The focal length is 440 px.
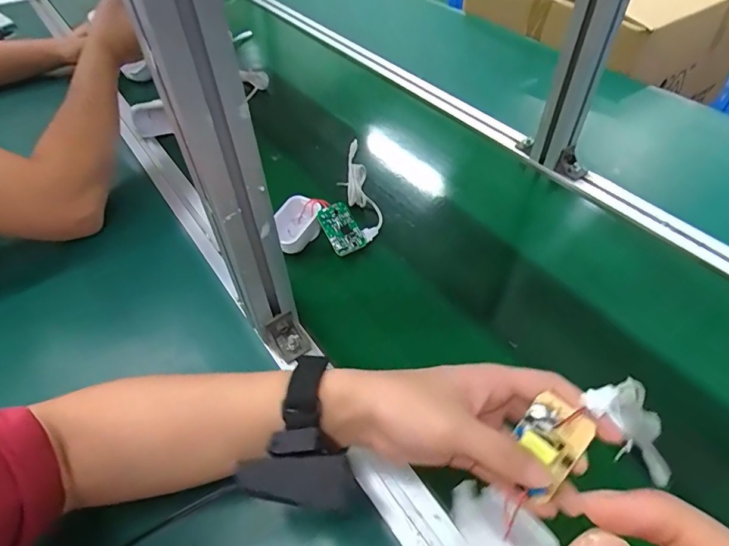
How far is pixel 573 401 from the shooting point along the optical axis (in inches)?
10.88

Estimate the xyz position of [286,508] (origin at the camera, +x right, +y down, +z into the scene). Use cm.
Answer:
(-5.9, 17.9, 33.5)

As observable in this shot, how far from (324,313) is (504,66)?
0.933 metres

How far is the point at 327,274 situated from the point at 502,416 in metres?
0.261

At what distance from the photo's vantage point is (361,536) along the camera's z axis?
32.4cm

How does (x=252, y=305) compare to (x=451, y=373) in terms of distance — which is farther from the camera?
(x=252, y=305)

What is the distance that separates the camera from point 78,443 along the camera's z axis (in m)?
0.294

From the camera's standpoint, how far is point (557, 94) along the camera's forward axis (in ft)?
1.780

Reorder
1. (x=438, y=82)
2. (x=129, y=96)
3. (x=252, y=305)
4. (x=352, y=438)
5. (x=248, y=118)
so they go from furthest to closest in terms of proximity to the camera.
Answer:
(x=438, y=82) > (x=129, y=96) > (x=252, y=305) > (x=352, y=438) > (x=248, y=118)

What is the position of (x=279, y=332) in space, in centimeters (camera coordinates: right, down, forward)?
(-8.2, 5.7, 42.5)

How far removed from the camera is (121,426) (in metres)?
0.297

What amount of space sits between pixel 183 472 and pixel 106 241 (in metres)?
0.352

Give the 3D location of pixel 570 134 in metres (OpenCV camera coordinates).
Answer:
(0.267, -0.180, 0.572)

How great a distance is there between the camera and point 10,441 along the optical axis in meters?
0.257

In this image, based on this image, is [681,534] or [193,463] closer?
[681,534]

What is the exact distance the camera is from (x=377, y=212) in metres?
0.560

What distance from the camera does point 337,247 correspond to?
1.636 ft

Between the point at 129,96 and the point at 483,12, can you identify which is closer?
the point at 129,96

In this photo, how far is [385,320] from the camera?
20.86 inches

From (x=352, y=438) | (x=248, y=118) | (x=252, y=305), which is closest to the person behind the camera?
(x=248, y=118)

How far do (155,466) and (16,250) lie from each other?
38.8 cm

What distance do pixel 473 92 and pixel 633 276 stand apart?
0.724 meters

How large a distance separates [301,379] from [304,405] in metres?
0.017
